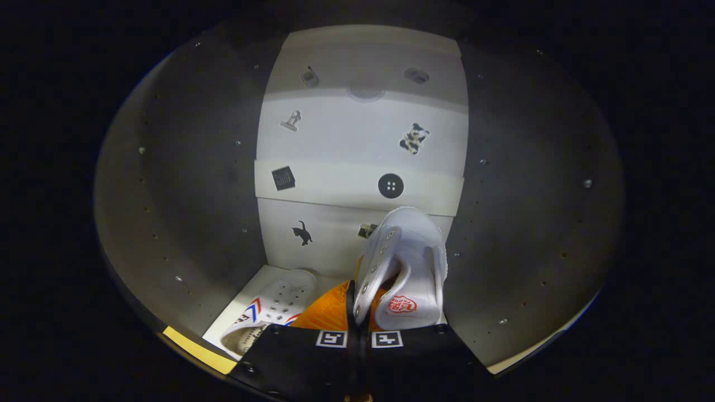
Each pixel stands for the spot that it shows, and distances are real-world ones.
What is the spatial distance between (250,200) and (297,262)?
0.154 m

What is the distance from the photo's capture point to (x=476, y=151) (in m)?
0.214

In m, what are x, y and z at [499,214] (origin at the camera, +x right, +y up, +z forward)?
(0.154, -0.008, 0.164)

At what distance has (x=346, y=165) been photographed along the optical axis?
0.256 meters

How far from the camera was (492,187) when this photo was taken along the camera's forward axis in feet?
0.590

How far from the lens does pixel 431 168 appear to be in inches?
9.88

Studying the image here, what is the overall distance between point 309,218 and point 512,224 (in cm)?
27.6

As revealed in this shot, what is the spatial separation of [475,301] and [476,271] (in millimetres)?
46

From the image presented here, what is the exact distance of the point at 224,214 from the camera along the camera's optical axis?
0.665ft

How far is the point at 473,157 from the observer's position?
222 mm

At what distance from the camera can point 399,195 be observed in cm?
26.3

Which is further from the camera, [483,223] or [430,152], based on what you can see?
[430,152]

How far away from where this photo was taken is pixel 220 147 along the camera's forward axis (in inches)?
6.80

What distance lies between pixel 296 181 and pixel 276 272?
20.5 cm

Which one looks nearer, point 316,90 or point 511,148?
point 511,148

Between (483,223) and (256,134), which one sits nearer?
(483,223)

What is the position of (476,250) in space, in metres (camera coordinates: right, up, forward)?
(0.147, -0.063, 0.198)
